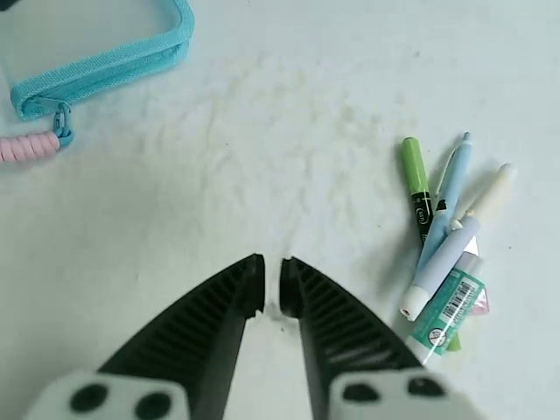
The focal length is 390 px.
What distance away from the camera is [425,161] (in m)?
0.273

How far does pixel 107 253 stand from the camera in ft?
0.764

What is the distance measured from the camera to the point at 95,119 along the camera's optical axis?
252 mm

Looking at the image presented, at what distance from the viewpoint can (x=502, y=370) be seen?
245 mm

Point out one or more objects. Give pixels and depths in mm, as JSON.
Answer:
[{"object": "cream pen", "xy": [490, 193], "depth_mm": 268}, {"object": "blue pen", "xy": [448, 197], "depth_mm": 253}, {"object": "labelled tube", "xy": [446, 310], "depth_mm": 216}, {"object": "green marker", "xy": [413, 179], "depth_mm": 259}, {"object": "stationery", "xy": [442, 237], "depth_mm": 236}]

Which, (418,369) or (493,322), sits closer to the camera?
(418,369)

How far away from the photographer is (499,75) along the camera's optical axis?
0.988 feet

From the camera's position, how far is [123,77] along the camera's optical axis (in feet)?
0.843

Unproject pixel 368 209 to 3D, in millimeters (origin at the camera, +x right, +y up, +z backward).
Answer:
(53, 1, -259)

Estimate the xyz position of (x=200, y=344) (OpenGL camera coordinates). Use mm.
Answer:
(-20, -31, -92)

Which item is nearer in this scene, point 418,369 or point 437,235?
point 418,369

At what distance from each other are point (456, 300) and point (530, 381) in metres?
0.088

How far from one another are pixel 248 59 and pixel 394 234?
0.156m

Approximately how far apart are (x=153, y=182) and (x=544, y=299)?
26.4 centimetres

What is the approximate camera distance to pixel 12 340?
21.6cm

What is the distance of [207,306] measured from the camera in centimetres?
10.7

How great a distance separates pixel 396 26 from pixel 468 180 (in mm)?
129
